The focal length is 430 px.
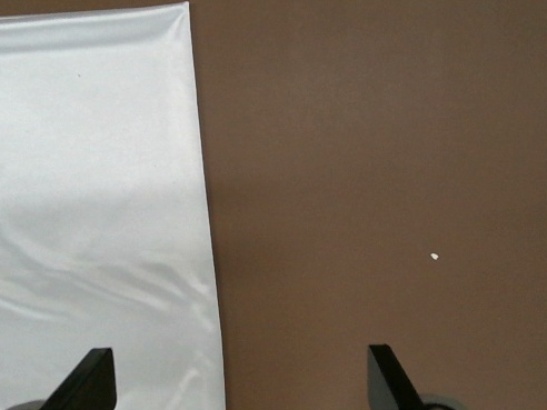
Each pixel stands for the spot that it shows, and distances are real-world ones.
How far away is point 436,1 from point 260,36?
0.754ft

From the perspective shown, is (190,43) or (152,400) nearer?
(190,43)

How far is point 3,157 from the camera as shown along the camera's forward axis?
1.831ft

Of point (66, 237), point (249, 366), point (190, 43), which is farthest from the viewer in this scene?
point (249, 366)

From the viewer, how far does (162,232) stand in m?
0.578

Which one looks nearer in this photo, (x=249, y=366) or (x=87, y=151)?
(x=87, y=151)

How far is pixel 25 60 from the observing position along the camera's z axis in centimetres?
53.9

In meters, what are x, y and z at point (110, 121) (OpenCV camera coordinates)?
(-0.212, -0.109, 0.555)

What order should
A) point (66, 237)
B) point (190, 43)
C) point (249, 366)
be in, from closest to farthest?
1. point (190, 43)
2. point (66, 237)
3. point (249, 366)

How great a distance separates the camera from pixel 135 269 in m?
0.585

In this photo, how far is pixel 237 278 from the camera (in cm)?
59.3

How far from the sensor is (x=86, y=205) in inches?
22.46

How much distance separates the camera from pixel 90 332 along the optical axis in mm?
597

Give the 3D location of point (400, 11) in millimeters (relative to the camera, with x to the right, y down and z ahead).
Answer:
(163, -248, 546)

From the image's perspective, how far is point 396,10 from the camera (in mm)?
545

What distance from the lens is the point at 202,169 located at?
1.860 ft

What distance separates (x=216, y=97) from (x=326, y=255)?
0.257 meters

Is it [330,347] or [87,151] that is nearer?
[87,151]

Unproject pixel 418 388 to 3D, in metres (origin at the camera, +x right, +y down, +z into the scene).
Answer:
(0.210, 0.265, 0.625)

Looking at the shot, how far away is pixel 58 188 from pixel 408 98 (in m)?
0.478

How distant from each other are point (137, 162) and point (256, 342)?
29.7 centimetres

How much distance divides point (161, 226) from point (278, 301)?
19.0 cm

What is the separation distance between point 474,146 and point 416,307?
0.235 m
